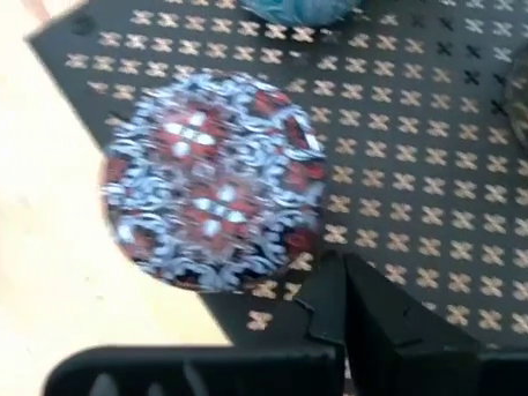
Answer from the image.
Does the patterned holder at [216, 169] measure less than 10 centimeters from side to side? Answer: Yes.
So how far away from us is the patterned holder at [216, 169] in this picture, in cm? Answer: The depth is 9.7 centimeters.
